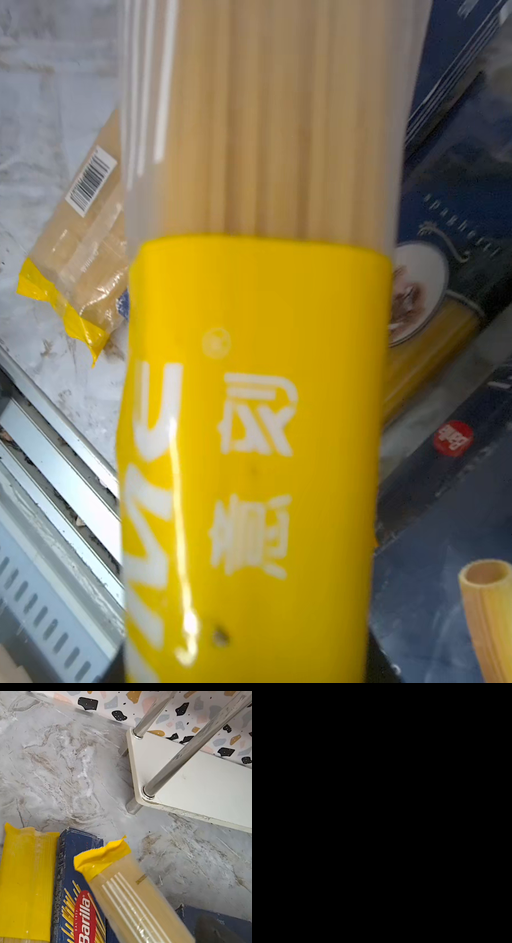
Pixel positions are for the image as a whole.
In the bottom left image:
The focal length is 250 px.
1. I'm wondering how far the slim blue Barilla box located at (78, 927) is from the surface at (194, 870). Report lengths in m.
Approximately 0.30 m
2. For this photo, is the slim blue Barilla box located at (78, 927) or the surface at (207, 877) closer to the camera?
The slim blue Barilla box located at (78, 927)
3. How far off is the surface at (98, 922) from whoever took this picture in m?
Approximately 0.37 m
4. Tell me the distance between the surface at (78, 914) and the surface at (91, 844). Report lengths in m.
Approximately 0.10 m
